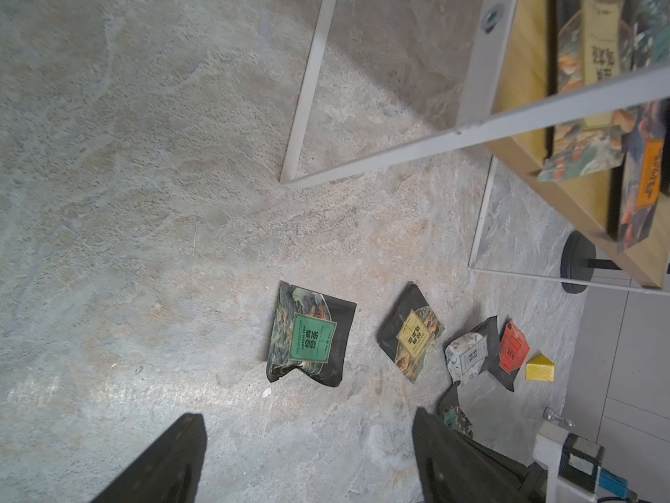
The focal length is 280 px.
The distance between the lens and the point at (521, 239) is 17.8 in.
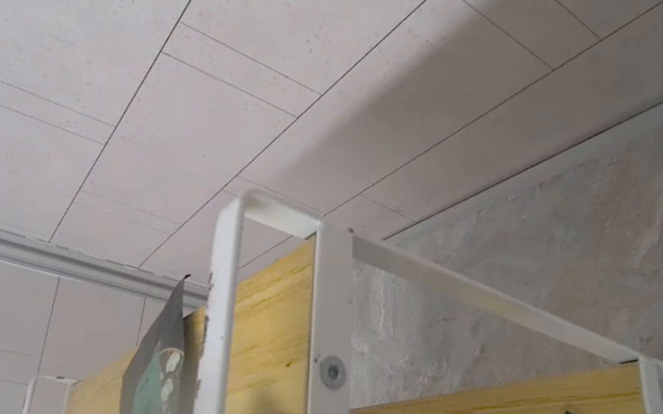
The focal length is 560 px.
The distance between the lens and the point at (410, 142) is 21.2 in.
